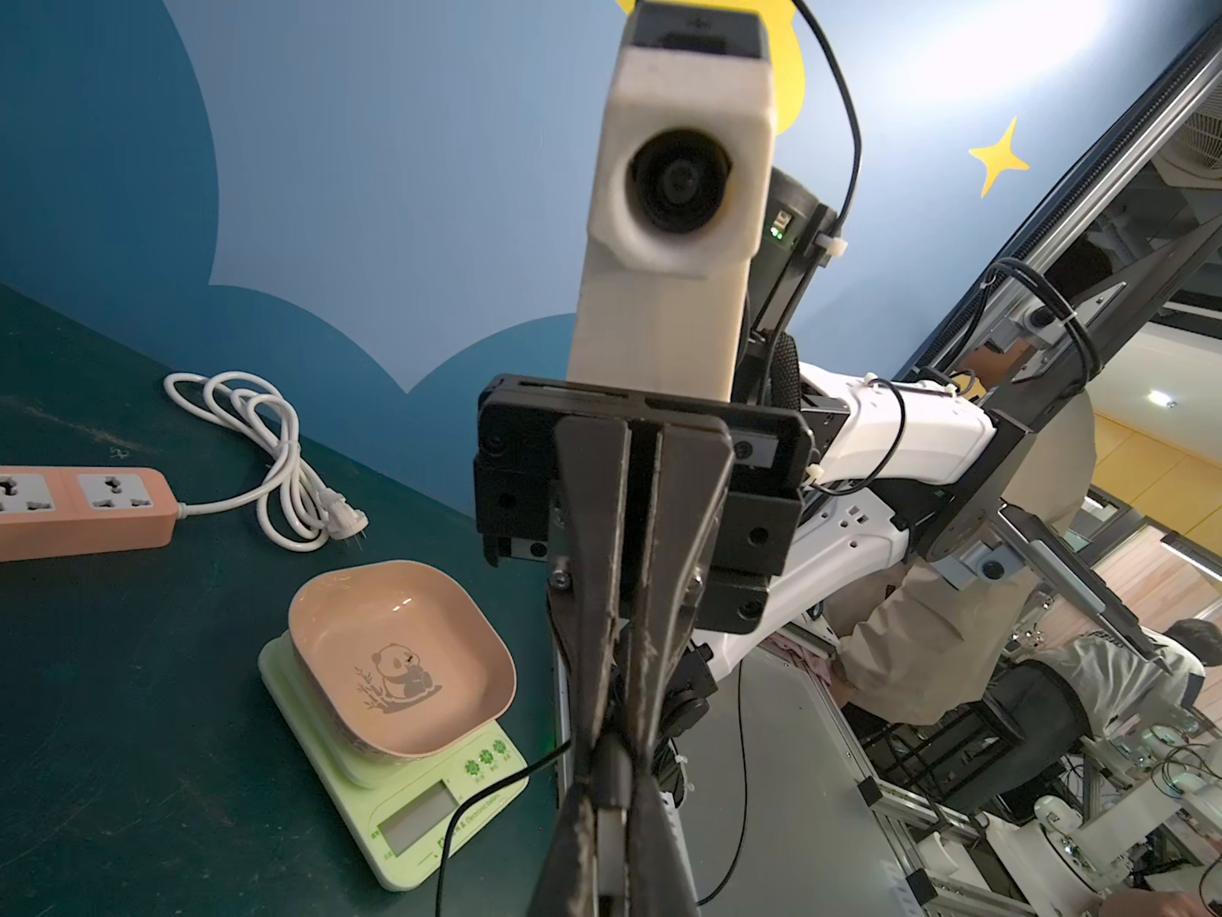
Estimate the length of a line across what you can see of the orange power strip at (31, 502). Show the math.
Actual size ≈ 5.5 cm
Edges: (31, 467), (31, 558)
Size in pixels = 558 - 467 = 91 px
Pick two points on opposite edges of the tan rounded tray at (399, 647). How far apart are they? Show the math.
Actual size ≈ 13.5 cm
Edges: (349, 568), (456, 743)
Size in pixels = sqrt((456 - 349)^2 + (743 - 568)^2) = 205 px
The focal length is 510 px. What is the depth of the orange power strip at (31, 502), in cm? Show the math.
Distance from the camera = focal length * actual size / size in pixels = 510 * 5.5 / 91 = 30.8 cm
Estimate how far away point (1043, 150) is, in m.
0.554
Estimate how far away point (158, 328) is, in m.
0.517
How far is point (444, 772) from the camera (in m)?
0.354
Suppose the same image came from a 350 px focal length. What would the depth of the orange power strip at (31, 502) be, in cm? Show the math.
Distance from the camera = focal length * actual size / size in pixels = 350 * 5.5 / 91 = 21.2 cm
